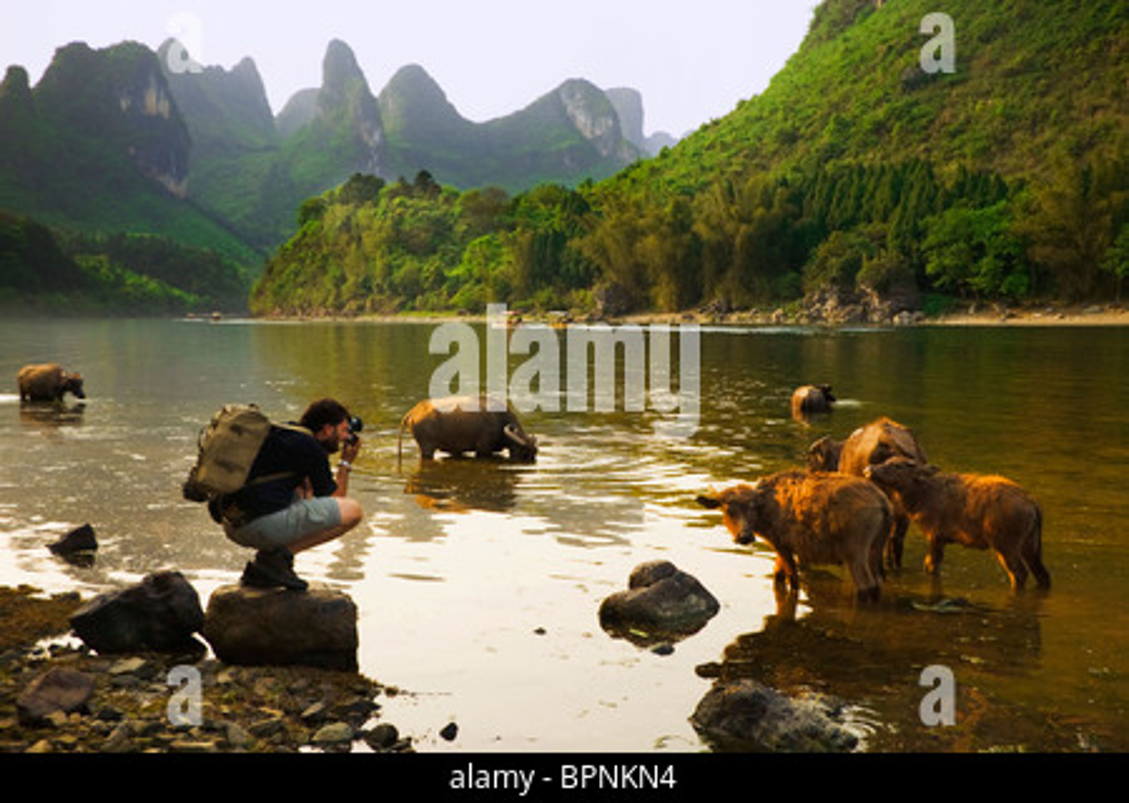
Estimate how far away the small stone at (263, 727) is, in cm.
666.0
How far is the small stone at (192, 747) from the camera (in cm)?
626.0
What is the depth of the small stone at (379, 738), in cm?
656.6
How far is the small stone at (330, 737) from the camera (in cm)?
655.3
